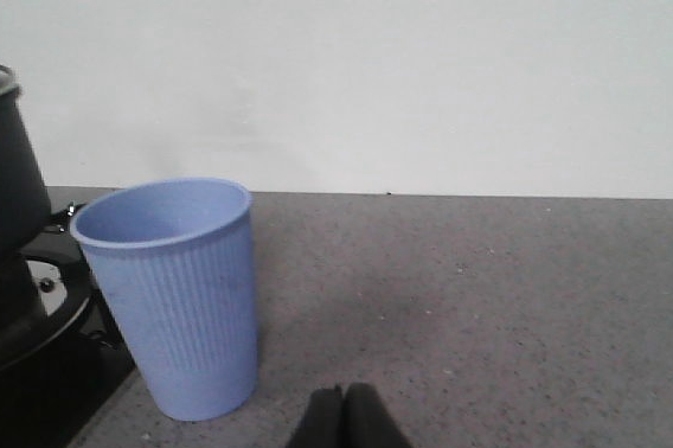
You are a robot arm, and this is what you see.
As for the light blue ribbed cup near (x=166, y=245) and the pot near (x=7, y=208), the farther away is the pot.
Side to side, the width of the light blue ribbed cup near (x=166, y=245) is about 3 inches.
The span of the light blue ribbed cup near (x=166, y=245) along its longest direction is 5 inches.
